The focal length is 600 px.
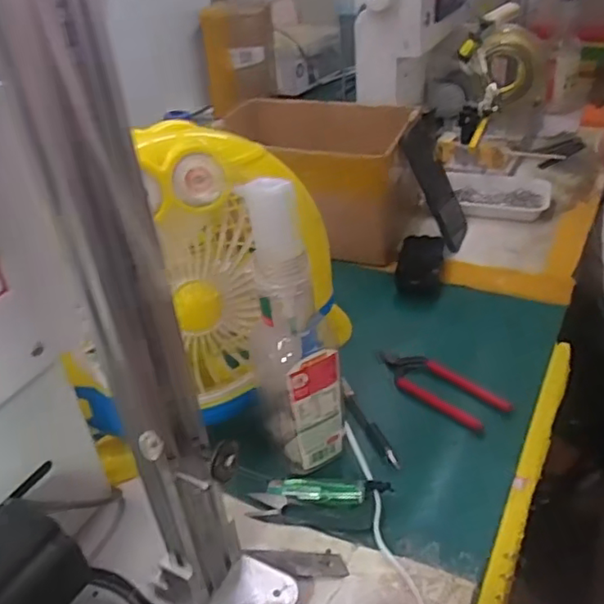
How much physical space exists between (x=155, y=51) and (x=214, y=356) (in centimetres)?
95.3

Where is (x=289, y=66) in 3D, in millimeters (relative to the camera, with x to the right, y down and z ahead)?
(-28, -529, 1358)

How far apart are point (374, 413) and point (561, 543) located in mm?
761

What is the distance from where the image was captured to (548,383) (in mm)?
548

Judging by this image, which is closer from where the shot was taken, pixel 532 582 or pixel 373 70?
pixel 373 70

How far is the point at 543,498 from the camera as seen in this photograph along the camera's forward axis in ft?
3.735

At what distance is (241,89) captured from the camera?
4.431ft

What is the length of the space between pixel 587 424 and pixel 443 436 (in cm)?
46.8

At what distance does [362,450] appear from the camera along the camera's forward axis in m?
0.506

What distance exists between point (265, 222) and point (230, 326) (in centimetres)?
10.7

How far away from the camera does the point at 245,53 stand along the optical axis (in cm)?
124.3

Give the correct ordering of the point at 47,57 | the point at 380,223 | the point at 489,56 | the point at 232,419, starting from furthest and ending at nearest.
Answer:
the point at 489,56 > the point at 380,223 > the point at 232,419 > the point at 47,57

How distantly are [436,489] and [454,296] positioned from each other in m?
0.287

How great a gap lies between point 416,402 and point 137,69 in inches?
38.96

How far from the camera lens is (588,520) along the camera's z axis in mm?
1068

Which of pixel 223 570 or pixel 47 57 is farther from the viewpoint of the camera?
pixel 223 570

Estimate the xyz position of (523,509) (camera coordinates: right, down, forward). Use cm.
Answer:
(16.4, 15.4, 44.9)

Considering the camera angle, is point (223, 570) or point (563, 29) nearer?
point (223, 570)

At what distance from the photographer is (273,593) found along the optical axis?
15.87 inches

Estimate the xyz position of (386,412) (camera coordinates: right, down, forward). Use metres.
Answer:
(0.077, 0.100, 0.547)

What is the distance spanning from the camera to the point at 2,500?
392 millimetres

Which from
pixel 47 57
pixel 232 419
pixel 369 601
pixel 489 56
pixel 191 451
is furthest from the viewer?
pixel 489 56

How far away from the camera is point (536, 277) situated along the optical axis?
28.14 inches
